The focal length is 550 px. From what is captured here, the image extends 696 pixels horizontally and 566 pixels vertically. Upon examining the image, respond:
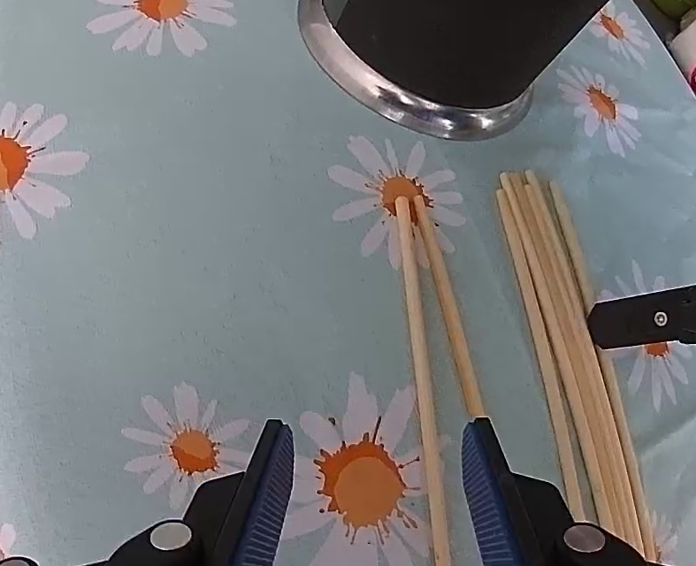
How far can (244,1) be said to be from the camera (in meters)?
0.214

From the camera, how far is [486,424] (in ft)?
0.376

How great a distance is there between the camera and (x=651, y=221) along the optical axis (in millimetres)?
251

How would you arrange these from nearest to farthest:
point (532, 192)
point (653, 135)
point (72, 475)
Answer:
1. point (72, 475)
2. point (532, 192)
3. point (653, 135)

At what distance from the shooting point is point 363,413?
0.552 ft

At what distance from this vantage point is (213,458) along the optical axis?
149 mm

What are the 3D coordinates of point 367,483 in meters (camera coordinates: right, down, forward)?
(0.006, 0.062, 0.161)

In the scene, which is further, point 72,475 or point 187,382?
point 187,382

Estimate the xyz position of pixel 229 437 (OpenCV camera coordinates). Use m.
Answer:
(-0.035, 0.045, 0.153)

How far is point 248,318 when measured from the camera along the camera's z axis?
0.168 m

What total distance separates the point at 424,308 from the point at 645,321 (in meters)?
0.081

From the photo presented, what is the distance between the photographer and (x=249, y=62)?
0.203 m

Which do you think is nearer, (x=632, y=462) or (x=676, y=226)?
(x=632, y=462)

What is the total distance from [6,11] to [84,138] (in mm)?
83

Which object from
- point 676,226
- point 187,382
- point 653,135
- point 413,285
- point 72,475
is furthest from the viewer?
point 653,135

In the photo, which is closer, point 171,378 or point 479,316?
point 171,378

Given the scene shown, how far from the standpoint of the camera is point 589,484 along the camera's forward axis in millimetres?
184

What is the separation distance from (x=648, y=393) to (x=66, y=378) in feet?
0.740

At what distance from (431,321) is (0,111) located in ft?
0.573

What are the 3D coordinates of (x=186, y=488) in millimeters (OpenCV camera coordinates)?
(-47, 58, 144)

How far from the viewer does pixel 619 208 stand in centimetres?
24.5

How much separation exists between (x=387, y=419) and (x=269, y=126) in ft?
0.367

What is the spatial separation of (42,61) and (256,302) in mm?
128
